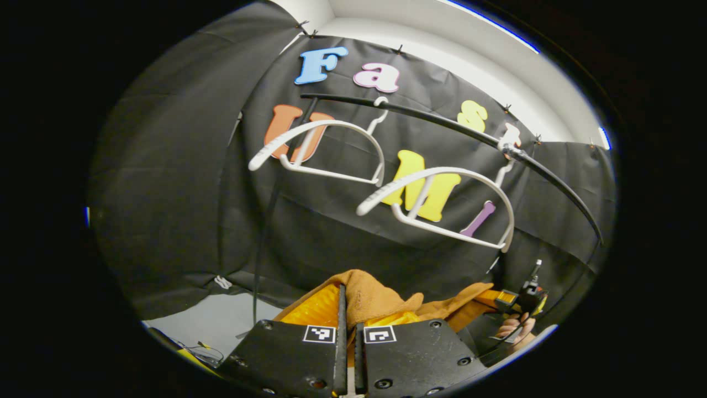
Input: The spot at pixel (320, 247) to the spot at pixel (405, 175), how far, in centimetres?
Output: 52.1
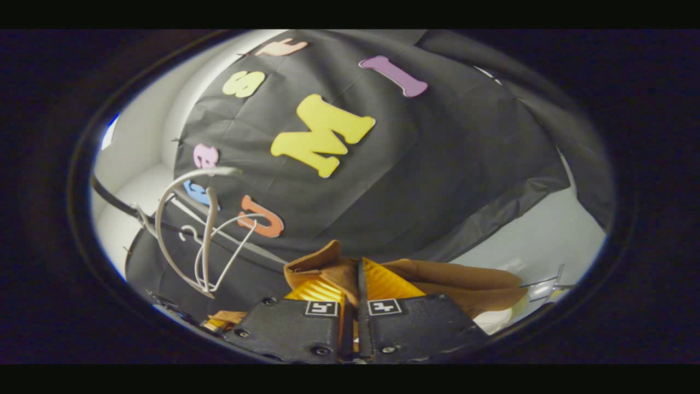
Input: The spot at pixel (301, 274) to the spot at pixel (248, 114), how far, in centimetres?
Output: 66.4
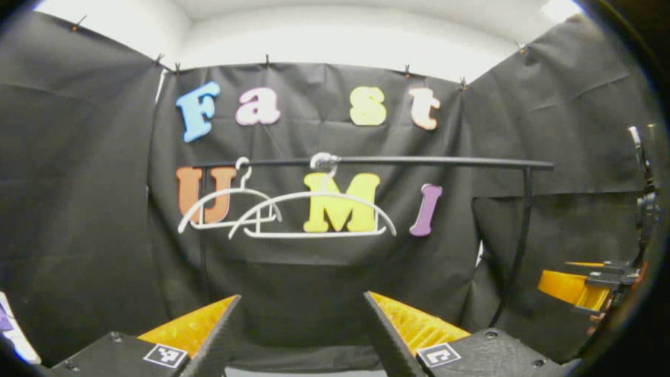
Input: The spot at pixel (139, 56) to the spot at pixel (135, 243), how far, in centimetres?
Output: 108.6
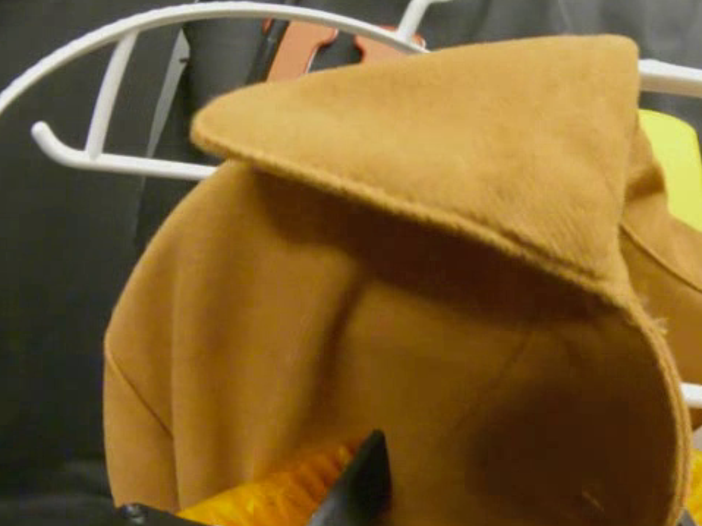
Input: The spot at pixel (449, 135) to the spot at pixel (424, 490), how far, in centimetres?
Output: 9.9
